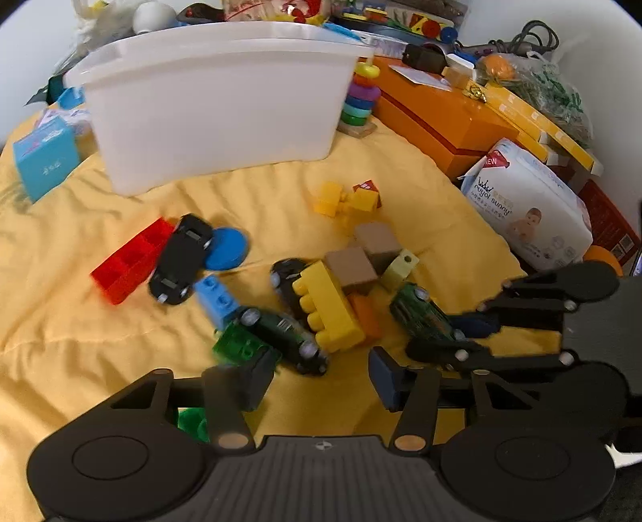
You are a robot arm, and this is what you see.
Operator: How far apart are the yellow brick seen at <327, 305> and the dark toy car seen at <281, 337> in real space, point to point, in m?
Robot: 0.031 meters
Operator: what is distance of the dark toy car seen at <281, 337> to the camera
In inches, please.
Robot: 6.3 inches
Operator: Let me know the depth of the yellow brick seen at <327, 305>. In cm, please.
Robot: 16.3 centimeters
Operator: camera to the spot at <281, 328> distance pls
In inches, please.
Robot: 6.4 inches
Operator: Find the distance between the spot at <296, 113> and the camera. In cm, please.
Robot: 24.4 centimeters
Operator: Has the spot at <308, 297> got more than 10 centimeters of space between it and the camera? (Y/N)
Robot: Y
